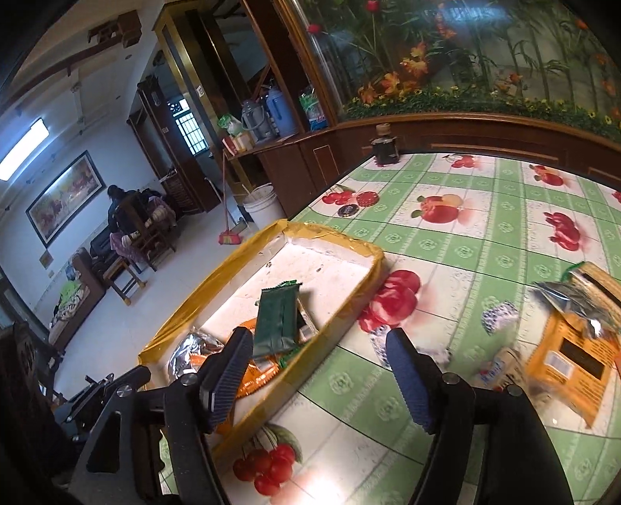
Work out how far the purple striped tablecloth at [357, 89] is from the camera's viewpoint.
There isn't a purple striped tablecloth in this view.
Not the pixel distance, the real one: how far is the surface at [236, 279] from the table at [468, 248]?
0.310 m
